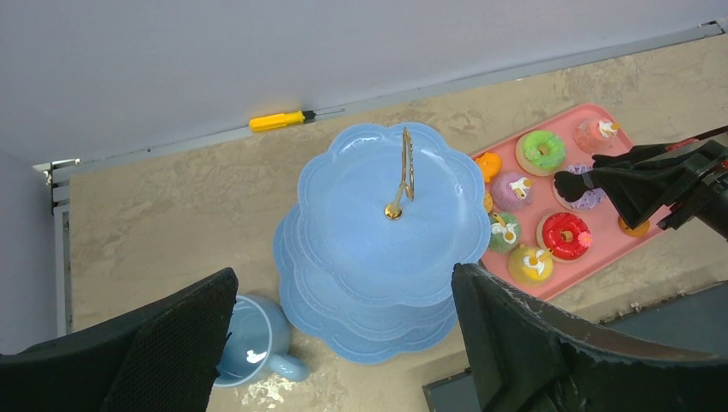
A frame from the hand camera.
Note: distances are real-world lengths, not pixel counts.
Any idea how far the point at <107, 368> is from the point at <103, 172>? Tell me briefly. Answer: Around 0.561 m.
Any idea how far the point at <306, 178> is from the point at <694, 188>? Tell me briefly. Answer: Around 0.355 m.
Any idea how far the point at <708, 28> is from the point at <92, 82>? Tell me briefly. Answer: Around 0.986 m.
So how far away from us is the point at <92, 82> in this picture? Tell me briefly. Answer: I'd estimate 0.427 m.
